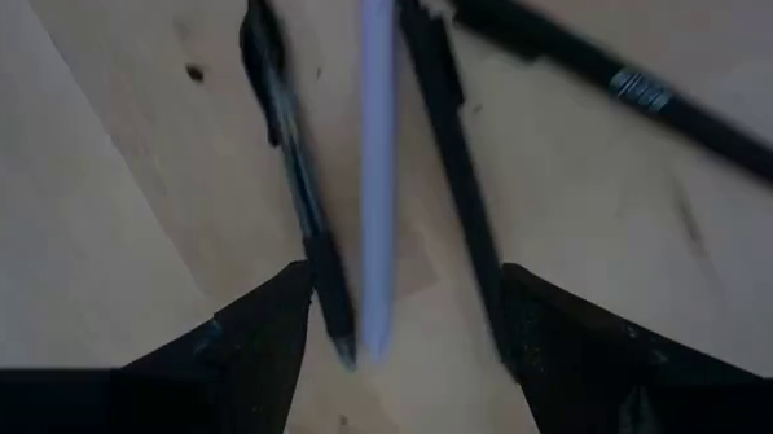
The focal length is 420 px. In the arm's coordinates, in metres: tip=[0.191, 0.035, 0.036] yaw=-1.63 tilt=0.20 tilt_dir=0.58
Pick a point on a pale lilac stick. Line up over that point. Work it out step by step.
Pale lilac stick: pixel (377, 3)
Where the gripper would land: (406, 225)
Gap right in the picture: about -0.012 m
Gap up in the picture: about 0.077 m
Picture right, in the arm's axes = (cos(yaw), sin(yaw)) = (cos(-1.63), sin(-1.63)) = (-0.059, -0.998)
Picture up, in the arm's axes = (-sin(yaw), cos(yaw)) = (0.998, -0.059)
Move = gap right * picture right + gap up * picture up = -0.012 * (-0.059, -0.998) + 0.077 * (0.998, -0.059) = (0.078, 0.007) m
Target = tip + move = (0.191, 0.035) + (0.078, 0.007) = (0.269, 0.042) m
Length of the move = sqrt(0.078^2 + 0.007^2) = 0.078 m
Lined up before the move (within 0.02 m)? 0.078 >= 0.02, so no
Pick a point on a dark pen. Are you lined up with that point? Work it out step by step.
Dark pen: pixel (262, 42)
Where the gripper would land: (406, 225)
Gap right in the picture: about -0.051 m
Gap up in the picture: about 0.065 m
Picture right, in the arm's axes = (cos(yaw), sin(yaw)) = (cos(-1.63), sin(-1.63)) = (-0.059, -0.998)
Picture up, in the arm's axes = (-sin(yaw), cos(yaw)) = (0.998, -0.059)
Move = gap right * picture right + gap up * picture up = -0.051 * (-0.059, -0.998) + 0.065 * (0.998, -0.059) = (0.068, 0.047) m
Target = tip + move = (0.191, 0.035) + (0.068, 0.047) = (0.259, 0.082) m
Length of the move = sqrt(0.068^2 + 0.047^2) = 0.083 m
Lined up (within 0.02 m)? 0.083 >= 0.02, so no
